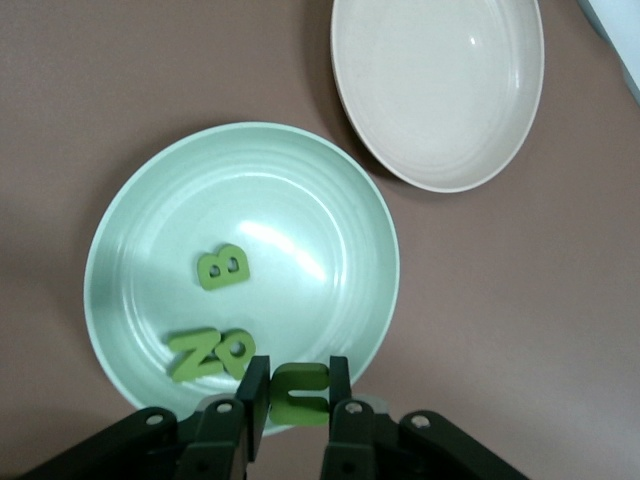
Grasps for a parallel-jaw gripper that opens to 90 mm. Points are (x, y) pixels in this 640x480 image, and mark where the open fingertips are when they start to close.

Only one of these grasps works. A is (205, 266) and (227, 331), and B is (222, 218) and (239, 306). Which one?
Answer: B

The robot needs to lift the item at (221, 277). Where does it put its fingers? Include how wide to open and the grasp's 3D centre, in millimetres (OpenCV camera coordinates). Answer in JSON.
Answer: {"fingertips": [[213, 230], [229, 299]], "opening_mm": 47, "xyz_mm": [-65, 14, 249]}

